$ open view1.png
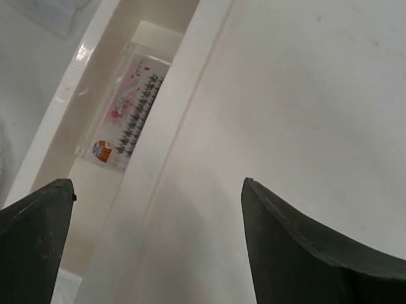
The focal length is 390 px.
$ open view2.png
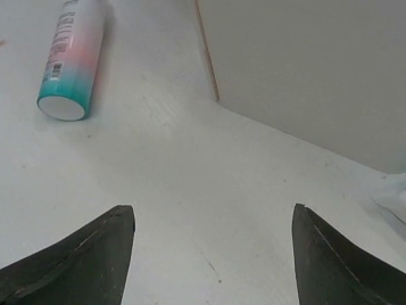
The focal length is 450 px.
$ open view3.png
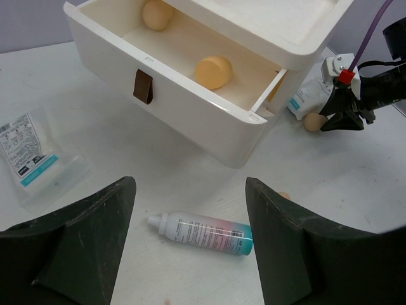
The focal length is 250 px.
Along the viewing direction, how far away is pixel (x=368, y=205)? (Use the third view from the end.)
19.2 cm

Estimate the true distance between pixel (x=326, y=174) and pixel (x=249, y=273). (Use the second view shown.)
10.5 cm

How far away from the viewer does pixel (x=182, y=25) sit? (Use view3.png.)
38.5 cm

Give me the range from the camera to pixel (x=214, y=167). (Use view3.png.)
46.2 cm

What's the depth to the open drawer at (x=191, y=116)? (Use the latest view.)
27.0 cm

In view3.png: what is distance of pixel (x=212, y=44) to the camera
37.5 cm

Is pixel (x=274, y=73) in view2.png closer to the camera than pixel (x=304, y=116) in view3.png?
Yep

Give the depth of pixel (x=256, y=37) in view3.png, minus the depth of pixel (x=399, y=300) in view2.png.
19.8 cm

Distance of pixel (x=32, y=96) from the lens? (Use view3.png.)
48.4 cm

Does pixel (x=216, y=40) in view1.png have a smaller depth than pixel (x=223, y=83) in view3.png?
Yep

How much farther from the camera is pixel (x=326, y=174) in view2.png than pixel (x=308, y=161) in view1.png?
17.3 cm

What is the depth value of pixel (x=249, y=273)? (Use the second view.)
34.1 cm

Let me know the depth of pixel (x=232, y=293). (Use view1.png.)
17.6 cm

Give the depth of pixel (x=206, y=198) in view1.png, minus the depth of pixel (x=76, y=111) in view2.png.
-23.6 cm

